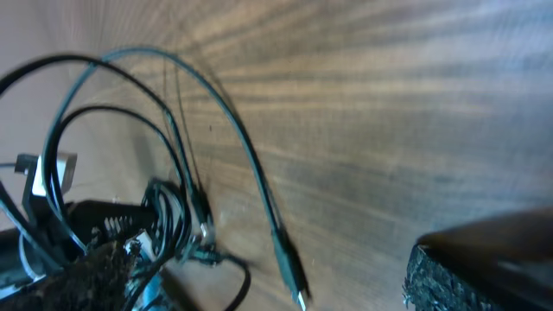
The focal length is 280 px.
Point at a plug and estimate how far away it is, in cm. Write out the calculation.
Pixel: (290, 268)
Opposite edges: (280, 274), (302, 266)
Size in the image = sqrt((302 - 280)^2 + (274 - 266)^2) = 23 px
Real size ≈ 1.4 cm
Distance from the camera = focal length * real size / size in the image = 280 * 1.4 / 23 = 17.0 cm
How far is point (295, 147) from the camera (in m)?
0.127
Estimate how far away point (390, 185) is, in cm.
9.5
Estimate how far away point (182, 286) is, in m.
0.489
